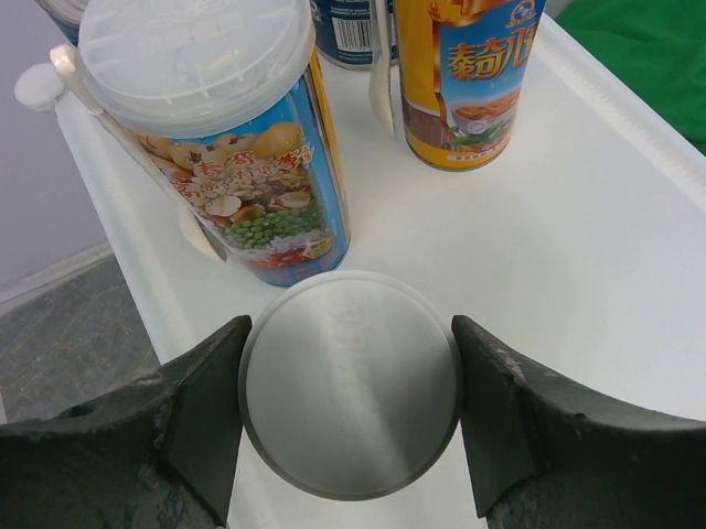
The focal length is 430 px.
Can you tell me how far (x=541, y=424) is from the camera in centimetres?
6.7

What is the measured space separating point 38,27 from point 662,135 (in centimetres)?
45.5

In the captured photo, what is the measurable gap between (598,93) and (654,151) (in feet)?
0.15

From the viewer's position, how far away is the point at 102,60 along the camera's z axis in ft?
0.37

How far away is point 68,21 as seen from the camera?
170 millimetres

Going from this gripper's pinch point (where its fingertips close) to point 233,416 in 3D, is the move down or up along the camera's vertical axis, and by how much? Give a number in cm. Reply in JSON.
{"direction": "down", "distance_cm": 2.2}

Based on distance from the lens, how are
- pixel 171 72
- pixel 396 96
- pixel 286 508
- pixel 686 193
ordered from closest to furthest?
pixel 171 72 → pixel 286 508 → pixel 686 193 → pixel 396 96

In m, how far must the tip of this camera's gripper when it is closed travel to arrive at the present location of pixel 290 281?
0.09

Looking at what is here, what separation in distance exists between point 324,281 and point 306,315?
11 mm

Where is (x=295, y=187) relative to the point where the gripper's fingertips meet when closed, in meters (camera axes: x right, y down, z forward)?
(-0.021, -0.047, 0.008)

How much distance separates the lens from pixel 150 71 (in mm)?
110

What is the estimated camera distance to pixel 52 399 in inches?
21.23

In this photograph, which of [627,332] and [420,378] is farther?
[627,332]

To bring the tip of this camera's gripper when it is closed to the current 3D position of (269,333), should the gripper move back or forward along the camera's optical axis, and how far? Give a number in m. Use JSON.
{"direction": "back", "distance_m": 0.028}

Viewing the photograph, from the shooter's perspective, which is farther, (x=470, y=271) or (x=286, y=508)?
(x=470, y=271)

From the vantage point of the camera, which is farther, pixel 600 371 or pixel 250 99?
pixel 600 371

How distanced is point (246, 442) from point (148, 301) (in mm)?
94

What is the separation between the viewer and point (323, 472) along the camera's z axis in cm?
11.6

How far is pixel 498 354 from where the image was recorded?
99 millimetres

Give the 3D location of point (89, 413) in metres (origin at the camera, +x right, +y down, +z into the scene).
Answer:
(-0.044, 0.025, 0.070)

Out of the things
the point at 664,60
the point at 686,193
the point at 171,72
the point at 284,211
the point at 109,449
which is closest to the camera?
the point at 109,449

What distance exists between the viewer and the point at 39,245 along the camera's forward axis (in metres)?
0.54

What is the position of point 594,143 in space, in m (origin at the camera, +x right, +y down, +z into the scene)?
(0.133, -0.068, 0.243)

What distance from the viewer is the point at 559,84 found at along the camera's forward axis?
0.26 m

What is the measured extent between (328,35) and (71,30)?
0.14 m

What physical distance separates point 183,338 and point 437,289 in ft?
0.45

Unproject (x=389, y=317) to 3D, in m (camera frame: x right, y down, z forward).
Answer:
(0.009, 0.015, 0.122)
